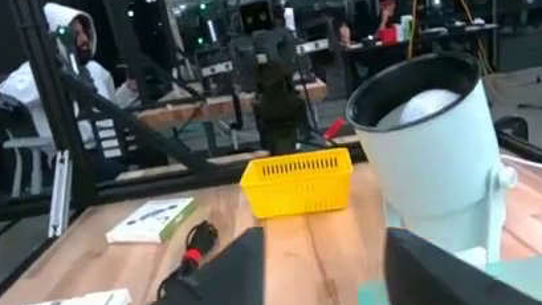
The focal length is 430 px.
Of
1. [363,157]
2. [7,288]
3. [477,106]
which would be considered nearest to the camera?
[477,106]

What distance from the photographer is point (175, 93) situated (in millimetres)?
1971

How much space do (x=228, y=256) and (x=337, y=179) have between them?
0.485m

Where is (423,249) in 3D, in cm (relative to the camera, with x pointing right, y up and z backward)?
(3.2, -2.0, -8.7)

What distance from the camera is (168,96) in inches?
77.63

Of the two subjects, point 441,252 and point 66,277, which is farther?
point 66,277

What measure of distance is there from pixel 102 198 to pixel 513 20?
4780mm

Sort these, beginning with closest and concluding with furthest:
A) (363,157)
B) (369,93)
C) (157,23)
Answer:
(369,93) < (363,157) < (157,23)

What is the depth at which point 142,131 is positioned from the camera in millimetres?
731

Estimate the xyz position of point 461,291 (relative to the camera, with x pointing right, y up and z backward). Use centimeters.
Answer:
(3.2, -2.3, -6.9)

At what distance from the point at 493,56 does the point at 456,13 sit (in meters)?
0.789

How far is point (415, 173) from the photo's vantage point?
1.052ft

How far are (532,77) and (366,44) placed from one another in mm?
2327

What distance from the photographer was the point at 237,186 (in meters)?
0.740

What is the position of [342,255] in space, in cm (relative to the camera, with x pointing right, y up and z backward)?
(7.9, -11.3, -46.4)

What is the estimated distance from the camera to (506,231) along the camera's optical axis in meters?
0.450

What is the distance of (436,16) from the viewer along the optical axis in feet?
13.160

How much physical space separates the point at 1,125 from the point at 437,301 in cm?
100.7

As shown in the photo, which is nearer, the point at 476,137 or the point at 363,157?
the point at 476,137

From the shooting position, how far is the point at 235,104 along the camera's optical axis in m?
1.707

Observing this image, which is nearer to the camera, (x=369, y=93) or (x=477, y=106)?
(x=477, y=106)

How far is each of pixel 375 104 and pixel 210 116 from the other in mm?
1402

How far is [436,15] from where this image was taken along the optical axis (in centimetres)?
400.5
